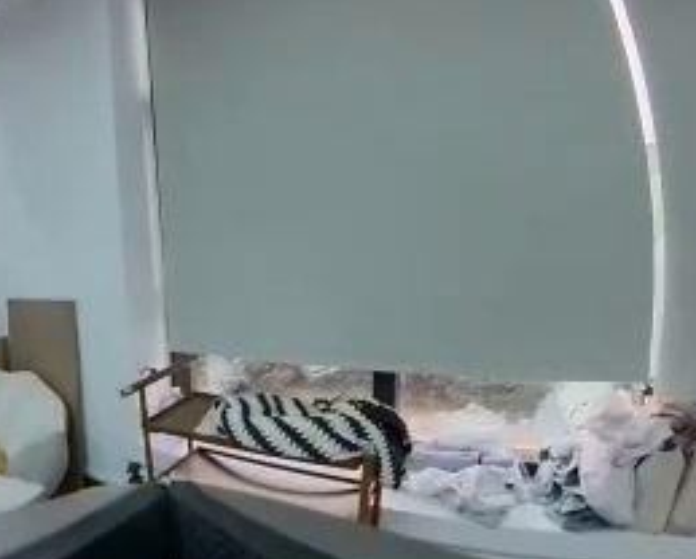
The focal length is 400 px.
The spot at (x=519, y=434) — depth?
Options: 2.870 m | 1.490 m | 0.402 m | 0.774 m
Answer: 1.490 m
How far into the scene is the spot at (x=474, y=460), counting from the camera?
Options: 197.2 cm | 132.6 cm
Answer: 132.6 cm
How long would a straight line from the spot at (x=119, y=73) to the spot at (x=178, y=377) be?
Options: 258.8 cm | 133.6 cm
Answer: 133.6 cm
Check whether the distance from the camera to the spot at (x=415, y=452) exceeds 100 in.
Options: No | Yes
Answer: No
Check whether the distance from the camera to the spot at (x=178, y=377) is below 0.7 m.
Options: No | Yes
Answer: No
